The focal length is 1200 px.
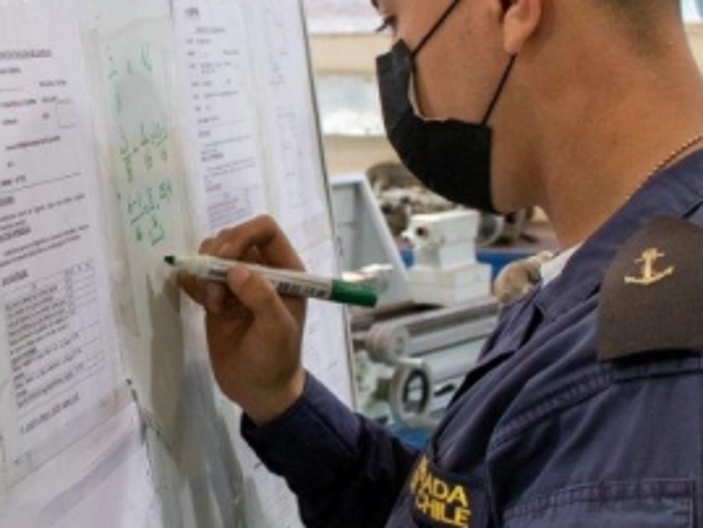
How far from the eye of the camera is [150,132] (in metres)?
1.30

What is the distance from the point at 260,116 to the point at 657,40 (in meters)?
0.65

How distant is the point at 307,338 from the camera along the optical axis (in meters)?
1.72

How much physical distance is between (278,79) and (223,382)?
0.55m

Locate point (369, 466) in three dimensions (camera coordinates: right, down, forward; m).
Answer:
(0.02, 0.24, 1.45)

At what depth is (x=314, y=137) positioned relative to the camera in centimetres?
193

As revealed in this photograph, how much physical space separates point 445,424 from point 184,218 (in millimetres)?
431

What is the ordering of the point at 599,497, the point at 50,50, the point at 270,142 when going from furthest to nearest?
the point at 270,142, the point at 50,50, the point at 599,497

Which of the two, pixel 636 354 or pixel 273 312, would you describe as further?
pixel 273 312

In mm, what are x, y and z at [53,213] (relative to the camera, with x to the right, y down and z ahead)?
(-269, -47, 1063)

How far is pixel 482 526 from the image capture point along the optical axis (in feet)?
3.31

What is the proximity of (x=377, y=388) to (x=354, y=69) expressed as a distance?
3232 millimetres

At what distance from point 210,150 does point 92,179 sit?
0.35 metres

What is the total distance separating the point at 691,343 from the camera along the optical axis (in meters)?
0.90

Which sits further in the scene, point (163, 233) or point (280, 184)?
point (280, 184)

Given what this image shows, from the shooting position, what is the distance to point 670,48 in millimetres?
1163

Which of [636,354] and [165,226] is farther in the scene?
[165,226]

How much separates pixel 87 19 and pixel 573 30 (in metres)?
0.46

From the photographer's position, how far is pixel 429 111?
4.09 ft

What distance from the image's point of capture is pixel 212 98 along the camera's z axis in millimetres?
1506

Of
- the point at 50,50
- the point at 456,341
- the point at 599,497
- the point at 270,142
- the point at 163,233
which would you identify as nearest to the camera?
the point at 599,497

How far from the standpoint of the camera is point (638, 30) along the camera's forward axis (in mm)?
1149

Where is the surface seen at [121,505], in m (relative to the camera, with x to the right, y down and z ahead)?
(-0.22, 0.24, 1.15)
